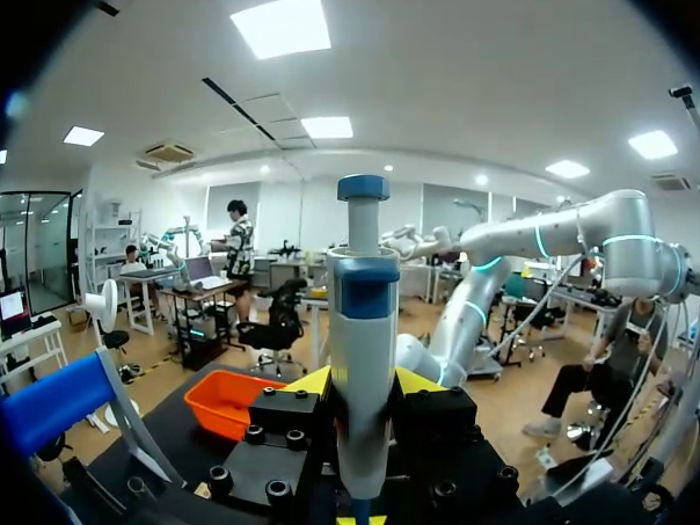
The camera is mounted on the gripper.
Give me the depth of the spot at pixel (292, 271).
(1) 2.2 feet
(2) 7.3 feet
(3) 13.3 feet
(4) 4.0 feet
(3) 13.3 feet
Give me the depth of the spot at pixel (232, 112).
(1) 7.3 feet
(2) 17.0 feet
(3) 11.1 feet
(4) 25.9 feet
(1) 7.3 feet
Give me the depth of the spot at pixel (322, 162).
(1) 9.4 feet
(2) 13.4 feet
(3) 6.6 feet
(2) 13.4 feet
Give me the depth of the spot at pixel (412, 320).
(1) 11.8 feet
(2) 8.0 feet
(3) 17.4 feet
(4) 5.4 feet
(1) 11.8 feet
